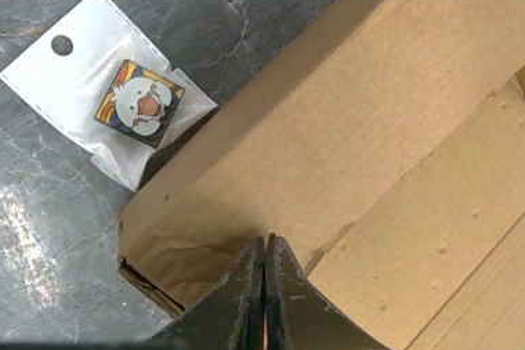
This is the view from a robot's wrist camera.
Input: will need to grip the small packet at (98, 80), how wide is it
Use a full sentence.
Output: The small packet at (98, 80) measures 0.062 meters across.
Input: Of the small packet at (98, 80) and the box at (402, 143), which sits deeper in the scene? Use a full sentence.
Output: In terms of distance to the camera, between the small packet at (98, 80) and the box at (402, 143) the larger belongs to the small packet.
